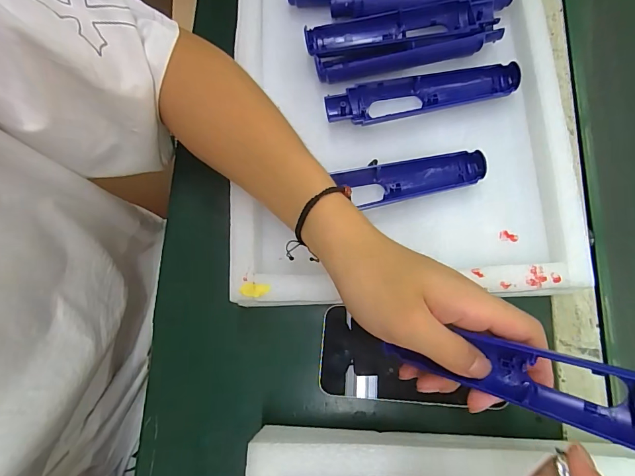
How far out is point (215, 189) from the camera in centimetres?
36.3

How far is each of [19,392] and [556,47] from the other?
22.54 inches

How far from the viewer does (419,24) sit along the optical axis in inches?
14.04

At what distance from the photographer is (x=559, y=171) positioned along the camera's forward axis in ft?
1.05

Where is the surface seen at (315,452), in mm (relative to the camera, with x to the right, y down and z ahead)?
(0, 149, 270)

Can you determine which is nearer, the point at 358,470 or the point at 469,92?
the point at 358,470

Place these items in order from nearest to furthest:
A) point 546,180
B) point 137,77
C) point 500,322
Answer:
point 500,322 → point 137,77 → point 546,180

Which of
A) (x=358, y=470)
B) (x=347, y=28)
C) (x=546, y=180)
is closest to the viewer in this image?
(x=358, y=470)

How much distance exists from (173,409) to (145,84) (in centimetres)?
26.1

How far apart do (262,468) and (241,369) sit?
0.279ft

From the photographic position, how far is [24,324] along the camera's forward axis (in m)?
0.33

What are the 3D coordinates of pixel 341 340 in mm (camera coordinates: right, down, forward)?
(22, 87, 328)

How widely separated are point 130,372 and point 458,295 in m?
0.42

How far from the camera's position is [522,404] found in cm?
21.3

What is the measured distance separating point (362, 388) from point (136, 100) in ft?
0.94

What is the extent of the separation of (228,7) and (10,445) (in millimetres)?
486

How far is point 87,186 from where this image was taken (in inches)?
14.11

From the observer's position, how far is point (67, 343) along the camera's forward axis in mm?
363

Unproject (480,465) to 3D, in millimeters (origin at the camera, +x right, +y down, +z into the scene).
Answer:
(110, 153, 251)

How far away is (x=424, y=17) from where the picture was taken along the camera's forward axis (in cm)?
35.3

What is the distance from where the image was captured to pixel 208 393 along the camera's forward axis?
0.34 metres

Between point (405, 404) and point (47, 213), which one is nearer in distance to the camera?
point (405, 404)

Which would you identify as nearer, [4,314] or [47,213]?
[4,314]
